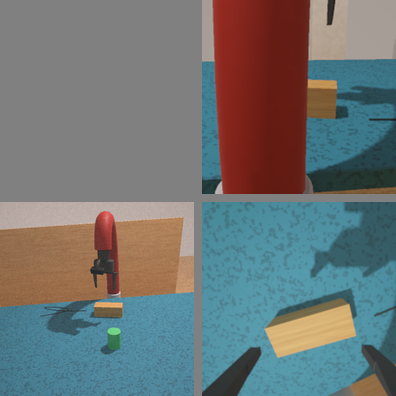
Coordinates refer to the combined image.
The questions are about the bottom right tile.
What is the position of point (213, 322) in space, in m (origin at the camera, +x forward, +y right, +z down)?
(0.279, -0.168, 0.050)

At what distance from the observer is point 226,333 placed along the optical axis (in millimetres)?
281

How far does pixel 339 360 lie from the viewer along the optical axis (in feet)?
0.880

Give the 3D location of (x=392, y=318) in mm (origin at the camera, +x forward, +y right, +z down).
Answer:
(239, 198, 42)

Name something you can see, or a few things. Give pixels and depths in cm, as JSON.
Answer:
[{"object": "block", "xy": [311, 327], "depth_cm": 20.3}]

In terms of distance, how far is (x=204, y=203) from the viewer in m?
0.241

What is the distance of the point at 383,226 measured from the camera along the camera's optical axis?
0.215 m

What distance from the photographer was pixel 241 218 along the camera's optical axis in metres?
0.238

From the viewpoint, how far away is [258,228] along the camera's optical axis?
0.238 meters

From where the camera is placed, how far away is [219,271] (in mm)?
258

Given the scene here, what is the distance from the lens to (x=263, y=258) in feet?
0.806
